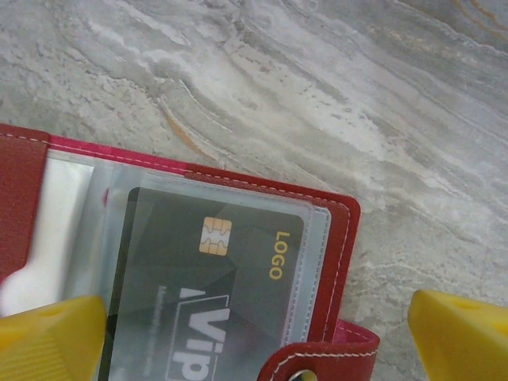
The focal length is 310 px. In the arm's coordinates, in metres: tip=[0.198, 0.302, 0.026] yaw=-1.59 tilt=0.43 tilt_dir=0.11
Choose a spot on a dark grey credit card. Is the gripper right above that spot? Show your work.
Dark grey credit card: at (207, 266)
Where the gripper would land: (258, 306)
Error right in the image ≈ -0.015 m
Error up in the image ≈ 0.013 m
Image right, in the arm's axes = (cos(yaw), sin(yaw)) = (cos(-1.59), sin(-1.59)) = (-0.019, -1.000)
Image up, in the arm's axes = (-sin(yaw), cos(yaw)) = (1.000, -0.019)
Move = error right * image right + error up * image up = -0.015 * (-0.019, -1.000) + 0.013 * (1.000, -0.019) = (0.013, 0.015) m
New position = tip + move = (0.198, 0.302) + (0.013, 0.015) = (0.211, 0.317) m
Length of the move = sqrt(0.013^2 + 0.015^2) = 0.01985 m
Lined up (within 0.02 m)? 0.01985 < 0.02, so yes
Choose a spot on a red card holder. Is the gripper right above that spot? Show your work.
Red card holder: at (339, 351)
Where the gripper would land: (258, 306)
Error right in the image ≈ 0.022 m
Error up in the image ≈ -0.007 m
Image right, in the arm's axes = (cos(yaw), sin(yaw)) = (cos(-1.59), sin(-1.59)) = (-0.019, -1.000)
Image up, in the arm's axes = (-sin(yaw), cos(yaw)) = (1.000, -0.019)
Move = error right * image right + error up * image up = 0.022 * (-0.019, -1.000) + (-0.007) * (1.000, -0.019) = (-0.007, -0.022) m
New position = tip + move = (0.198, 0.302) + (-0.007, -0.022) = (0.191, 0.280) m
Length of the move = sqrt((-0.007)^2 + (-0.022)^2) = 0.023 m
Lined up (within 0.02 m)? 0.023 >= 0.02, so no
